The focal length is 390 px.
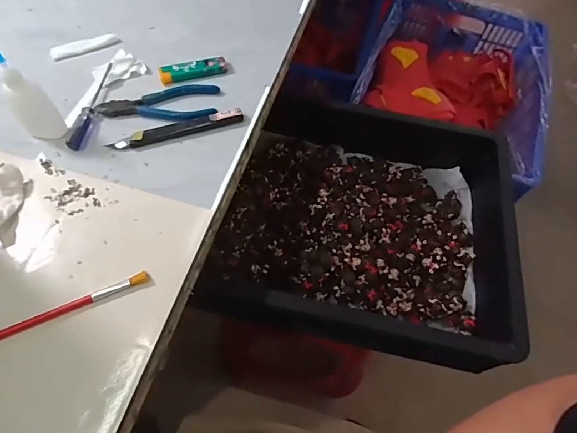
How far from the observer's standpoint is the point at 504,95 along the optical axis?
1.167 meters

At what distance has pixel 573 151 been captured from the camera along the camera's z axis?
147.0cm

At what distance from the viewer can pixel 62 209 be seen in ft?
1.204

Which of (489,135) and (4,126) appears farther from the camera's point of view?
(489,135)

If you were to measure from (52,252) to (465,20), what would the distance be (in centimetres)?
136.5

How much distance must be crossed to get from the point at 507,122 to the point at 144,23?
1.080 m

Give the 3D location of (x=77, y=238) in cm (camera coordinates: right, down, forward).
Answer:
(-19.0, 2.0, 35.4)

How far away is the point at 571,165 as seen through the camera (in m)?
1.481

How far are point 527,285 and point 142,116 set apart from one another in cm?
124.8

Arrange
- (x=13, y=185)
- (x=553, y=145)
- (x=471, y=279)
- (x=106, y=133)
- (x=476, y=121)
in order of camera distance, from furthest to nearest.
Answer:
(x=553, y=145), (x=476, y=121), (x=471, y=279), (x=106, y=133), (x=13, y=185)

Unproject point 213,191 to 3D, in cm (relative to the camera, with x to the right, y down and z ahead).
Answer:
(-8.2, -2.7, 42.4)

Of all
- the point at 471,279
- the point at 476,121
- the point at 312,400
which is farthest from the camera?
the point at 476,121

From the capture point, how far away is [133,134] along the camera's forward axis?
40.8 cm

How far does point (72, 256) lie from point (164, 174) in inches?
4.61

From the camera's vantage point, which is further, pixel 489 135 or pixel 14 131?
pixel 489 135

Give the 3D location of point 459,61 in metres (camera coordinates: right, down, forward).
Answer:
(0.550, -0.498, 1.259)

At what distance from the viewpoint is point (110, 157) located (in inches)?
15.76

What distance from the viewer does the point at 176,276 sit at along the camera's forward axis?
13.53 inches

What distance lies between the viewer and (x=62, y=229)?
357 millimetres

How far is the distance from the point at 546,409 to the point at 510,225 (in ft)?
1.191

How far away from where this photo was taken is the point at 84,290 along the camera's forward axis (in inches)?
13.08

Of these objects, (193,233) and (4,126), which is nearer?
(193,233)

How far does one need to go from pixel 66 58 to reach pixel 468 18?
1.230m
